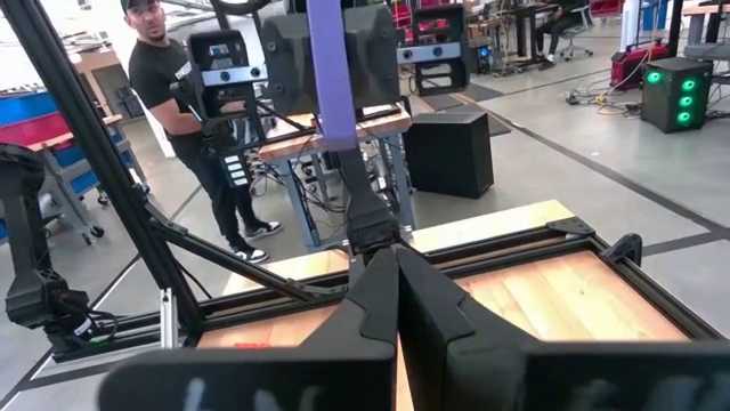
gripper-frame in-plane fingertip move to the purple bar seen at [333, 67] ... left 25 millimetres, then up 54 millimetres
